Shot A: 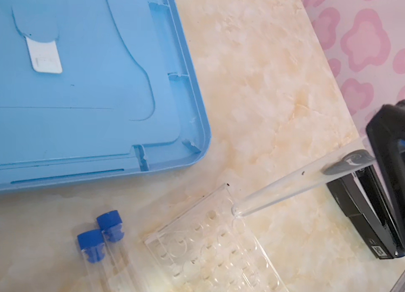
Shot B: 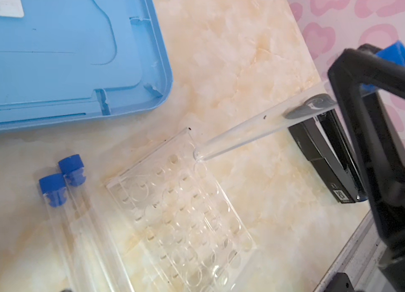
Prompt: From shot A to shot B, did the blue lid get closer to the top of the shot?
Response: Yes.

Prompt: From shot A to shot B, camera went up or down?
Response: Down.

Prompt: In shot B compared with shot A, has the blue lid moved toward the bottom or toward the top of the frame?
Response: Toward the top.

